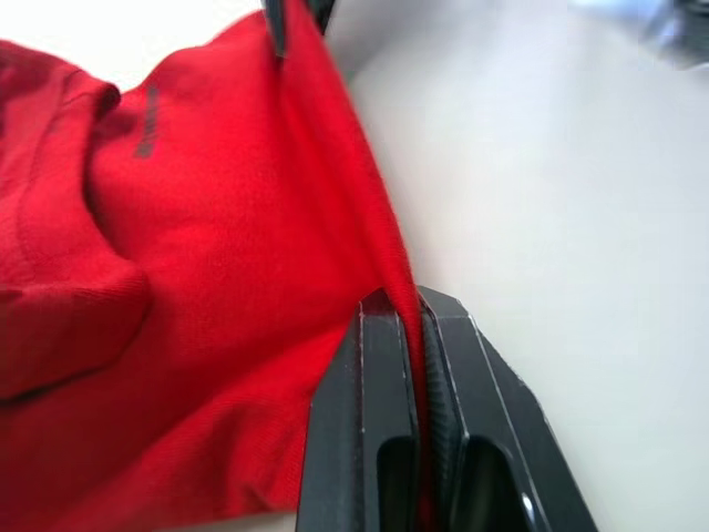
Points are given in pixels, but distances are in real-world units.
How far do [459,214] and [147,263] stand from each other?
81 millimetres

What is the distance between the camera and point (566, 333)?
3.49 inches

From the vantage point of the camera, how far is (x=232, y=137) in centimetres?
13.8

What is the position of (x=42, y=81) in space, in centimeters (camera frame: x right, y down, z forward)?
(-13.3, -7.8, 18.2)

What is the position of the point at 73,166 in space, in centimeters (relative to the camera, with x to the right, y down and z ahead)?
(-9.3, -3.2, 14.2)

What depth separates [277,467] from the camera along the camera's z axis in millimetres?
80

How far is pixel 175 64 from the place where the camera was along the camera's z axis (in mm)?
176

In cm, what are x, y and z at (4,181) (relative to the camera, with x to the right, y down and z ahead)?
(-12.2, -2.9, 15.0)

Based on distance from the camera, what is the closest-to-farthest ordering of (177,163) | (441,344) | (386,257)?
(441,344)
(386,257)
(177,163)

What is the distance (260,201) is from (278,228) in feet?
0.034

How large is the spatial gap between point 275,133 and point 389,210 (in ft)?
0.175

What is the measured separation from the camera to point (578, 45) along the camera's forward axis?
15.2 cm

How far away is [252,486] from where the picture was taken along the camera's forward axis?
82 millimetres

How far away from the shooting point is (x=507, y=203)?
11.2cm

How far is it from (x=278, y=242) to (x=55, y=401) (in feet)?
0.199

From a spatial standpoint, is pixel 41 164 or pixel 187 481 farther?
pixel 41 164

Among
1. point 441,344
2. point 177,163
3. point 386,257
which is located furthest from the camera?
point 177,163

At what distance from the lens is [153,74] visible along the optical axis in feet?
0.595

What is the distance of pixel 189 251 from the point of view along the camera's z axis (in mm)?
110

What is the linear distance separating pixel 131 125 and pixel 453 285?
13.7 cm

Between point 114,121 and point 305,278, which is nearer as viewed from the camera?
point 305,278

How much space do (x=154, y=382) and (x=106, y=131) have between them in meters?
0.116
